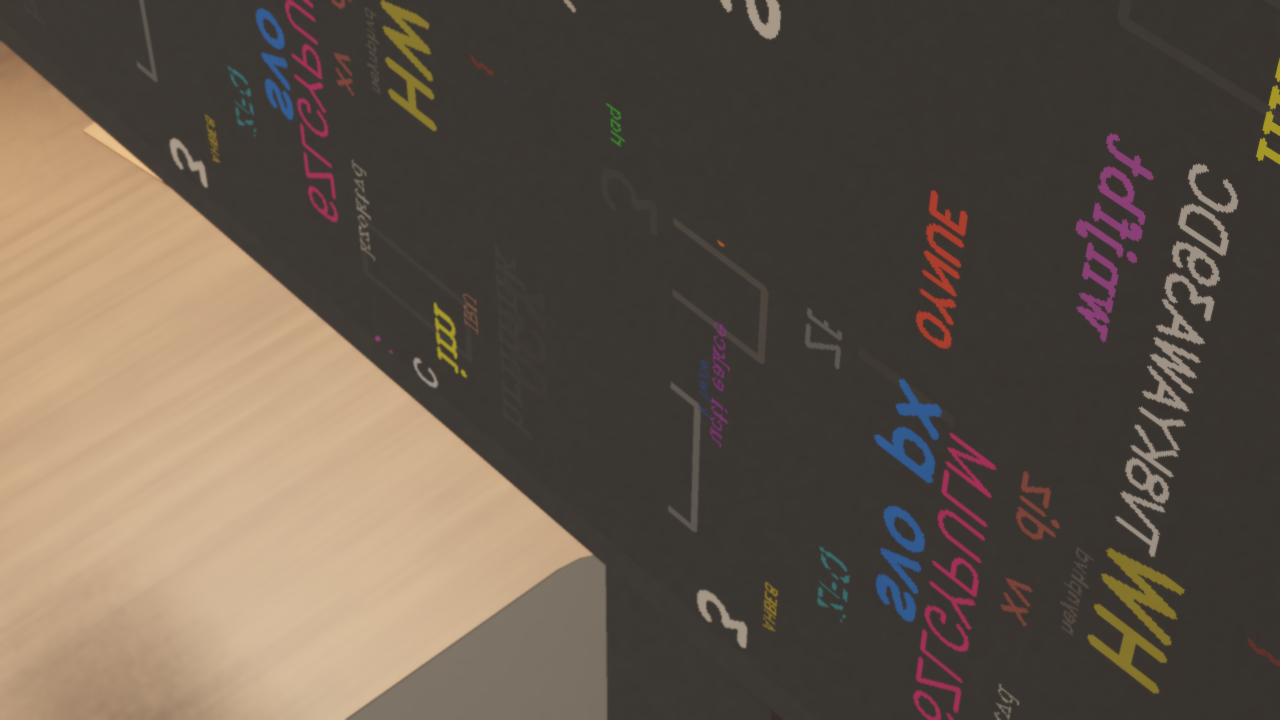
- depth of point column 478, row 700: 72.6 cm
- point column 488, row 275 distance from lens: 54.9 cm
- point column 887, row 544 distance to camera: 48.1 cm
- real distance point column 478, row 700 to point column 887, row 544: 26.8 cm
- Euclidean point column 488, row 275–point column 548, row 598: 21.9 cm
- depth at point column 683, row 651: 59.4 cm
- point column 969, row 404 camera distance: 43.7 cm
